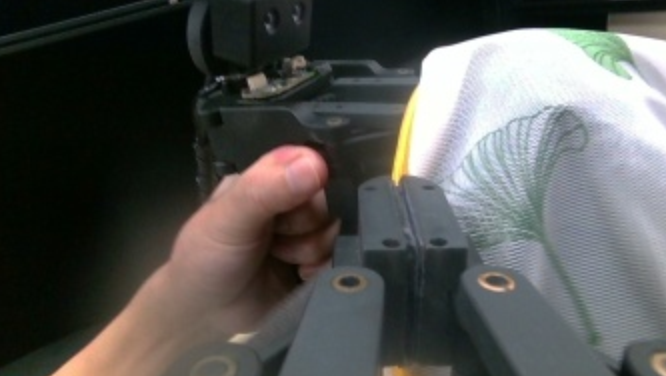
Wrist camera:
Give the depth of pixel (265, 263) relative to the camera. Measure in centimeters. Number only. 20
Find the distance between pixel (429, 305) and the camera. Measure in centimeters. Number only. 8
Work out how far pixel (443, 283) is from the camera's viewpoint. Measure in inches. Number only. 3
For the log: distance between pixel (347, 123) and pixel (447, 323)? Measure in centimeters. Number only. 9
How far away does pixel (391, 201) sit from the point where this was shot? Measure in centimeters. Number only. 9
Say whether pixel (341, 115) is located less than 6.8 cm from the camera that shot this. no
